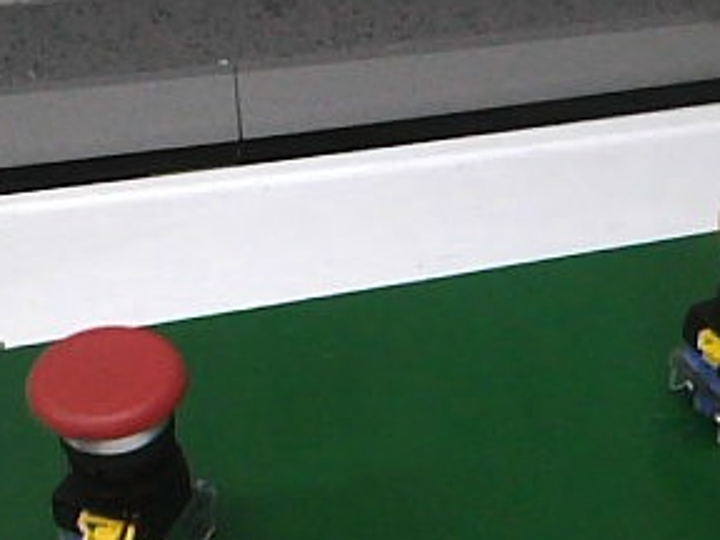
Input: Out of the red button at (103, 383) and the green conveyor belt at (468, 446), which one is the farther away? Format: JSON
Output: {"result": "green conveyor belt"}
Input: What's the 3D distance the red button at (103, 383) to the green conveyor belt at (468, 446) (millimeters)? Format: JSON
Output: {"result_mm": 128}
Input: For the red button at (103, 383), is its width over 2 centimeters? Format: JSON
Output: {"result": true}
